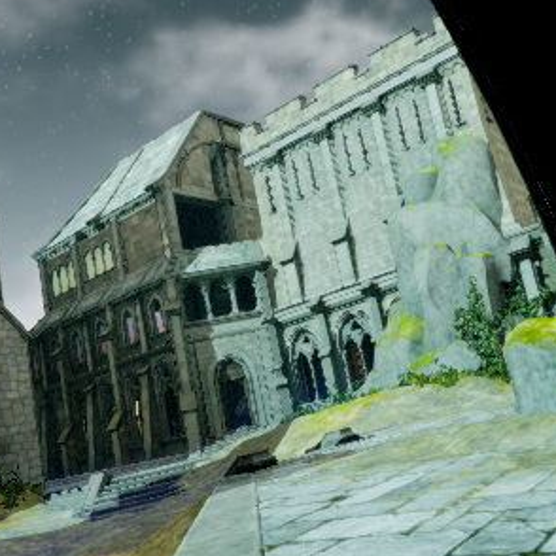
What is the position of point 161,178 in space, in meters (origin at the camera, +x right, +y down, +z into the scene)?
(-6.20, -5.48, 35.45)

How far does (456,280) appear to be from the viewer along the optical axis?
23.3 metres

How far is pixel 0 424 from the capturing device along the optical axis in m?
30.2

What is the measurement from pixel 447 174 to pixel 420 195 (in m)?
1.61

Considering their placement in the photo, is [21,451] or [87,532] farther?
[21,451]

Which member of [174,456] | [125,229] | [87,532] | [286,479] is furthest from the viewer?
[125,229]

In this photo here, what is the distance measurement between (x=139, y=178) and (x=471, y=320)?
24.2 metres

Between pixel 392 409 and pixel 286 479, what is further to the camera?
pixel 392 409

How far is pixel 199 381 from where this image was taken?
104 ft

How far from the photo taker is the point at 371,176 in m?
29.4

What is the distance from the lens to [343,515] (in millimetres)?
5138

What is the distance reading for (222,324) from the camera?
32712mm

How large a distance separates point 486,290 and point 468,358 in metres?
2.76

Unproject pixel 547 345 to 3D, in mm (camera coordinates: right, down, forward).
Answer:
(3787, 941, 7981)

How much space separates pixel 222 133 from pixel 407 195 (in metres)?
17.4

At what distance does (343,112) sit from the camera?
3046cm

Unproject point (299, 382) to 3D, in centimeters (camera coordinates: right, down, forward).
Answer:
(129, 553, 3168)

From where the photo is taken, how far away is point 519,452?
20.8 ft

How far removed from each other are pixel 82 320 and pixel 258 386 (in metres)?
12.2

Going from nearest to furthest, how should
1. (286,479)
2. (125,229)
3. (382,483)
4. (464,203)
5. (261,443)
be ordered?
(382,483) → (286,479) → (261,443) → (464,203) → (125,229)

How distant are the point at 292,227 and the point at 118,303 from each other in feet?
36.0

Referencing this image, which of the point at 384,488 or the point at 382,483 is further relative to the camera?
the point at 382,483

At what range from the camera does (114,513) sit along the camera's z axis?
809 inches
